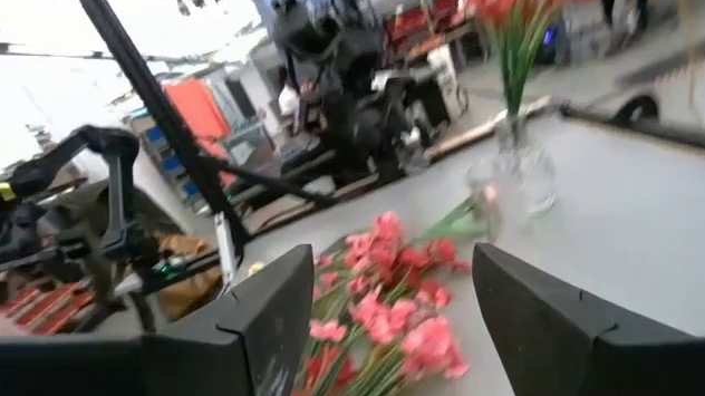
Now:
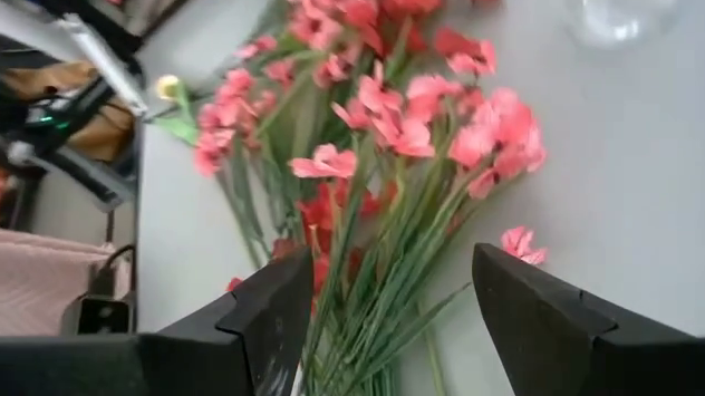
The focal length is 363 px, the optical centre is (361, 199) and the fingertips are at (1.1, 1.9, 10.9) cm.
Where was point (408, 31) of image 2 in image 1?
[407, 275]
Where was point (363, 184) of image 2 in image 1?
[348, 352]
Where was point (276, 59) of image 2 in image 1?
[329, 271]
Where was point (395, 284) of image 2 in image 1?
out of view
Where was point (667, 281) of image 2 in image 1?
out of view
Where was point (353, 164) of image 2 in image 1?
[343, 334]
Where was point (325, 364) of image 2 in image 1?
out of view
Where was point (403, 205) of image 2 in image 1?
[366, 372]
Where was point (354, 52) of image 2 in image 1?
[374, 279]
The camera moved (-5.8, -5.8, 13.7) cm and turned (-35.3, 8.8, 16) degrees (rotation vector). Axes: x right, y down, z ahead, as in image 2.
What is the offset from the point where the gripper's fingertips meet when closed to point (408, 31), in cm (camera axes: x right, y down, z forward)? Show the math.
Match in image 1: (407, 275)
Lens distortion: small
With the camera's turn undone = (407, 275) rotated by (35.3, -8.8, -16) degrees = (338, 35)
Parallax in x = 338 - 408 = -70 px
Pixels from centre = 338 - 361 = -23 px
Depth = (focal length × move right - pixels from centre × move ahead) / parallax = (363 × (-5.8) - (-23) × 13.7) / (-70) = (-2105.4 - (-315.1)) / (-70) = -1790.3 / (-70) = 25.6 cm
Right of the camera = (x - centre x) × depth / focal length = (408 - 361) × 25.6 / 363 = 3.3 cm
Down from the camera = (y - centre y) × depth / focal length = (31 - 199) × 25.6 / 363 = -11.8 cm
Offset = (right, down, depth) - fingertips = (3.3, -11.8, 25.6) - (1.1, 1.9, 10.9) = (2.2, -13.7, 14.7) cm
Between the fingers? no
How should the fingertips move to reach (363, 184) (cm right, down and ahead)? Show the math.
Match in image 1: (348, 352)
Lens distortion: small
With the camera's turn undone = (348, 352) rotated by (35.3, -8.8, -16) degrees = (303, 127)
Parallax in x = 303 - 363 = -60 px
Pixels from centre = 303 - 361 = -58 px
Depth = (focal length × move right - pixels from centre × move ahead) / parallax = (363 × (-5.8) - (-58) × 13.7) / (-60) = (-2105.4 - (-794.6)) / (-60) = -1310.8 / (-60) = 21.8 cm
Right of the camera = (x - centre x) × depth / focal length = (363 - 361) × 21.8 / 363 = 0.1 cm
Down from the camera = (y - centre y) × depth / focal length = (184 - 199) × 21.8 / 363 = -0.9 cm
Offset = (right, down, depth) - fingertips = (0.1, -0.9, 21.8) - (1.1, 1.9, 10.9) = (-1.0, -2.8, 10.9) cm
Between the fingers? no
